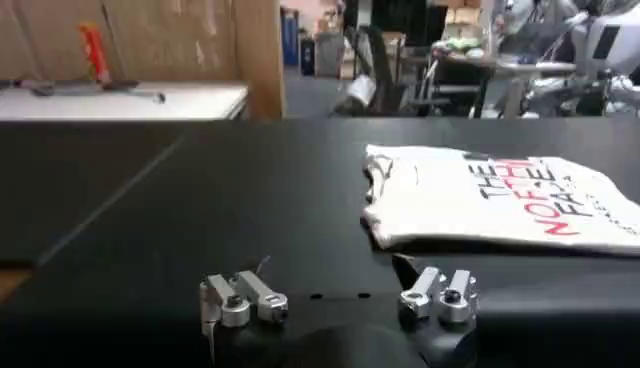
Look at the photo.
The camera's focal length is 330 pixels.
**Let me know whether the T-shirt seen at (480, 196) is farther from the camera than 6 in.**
Yes

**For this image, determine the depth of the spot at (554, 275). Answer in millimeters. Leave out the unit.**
296

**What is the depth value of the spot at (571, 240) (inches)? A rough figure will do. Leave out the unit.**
13

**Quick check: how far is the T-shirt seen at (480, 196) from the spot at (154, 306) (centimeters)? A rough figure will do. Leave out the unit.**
36

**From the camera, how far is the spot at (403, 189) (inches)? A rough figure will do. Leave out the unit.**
16

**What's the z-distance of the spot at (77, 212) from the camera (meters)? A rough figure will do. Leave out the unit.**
0.41

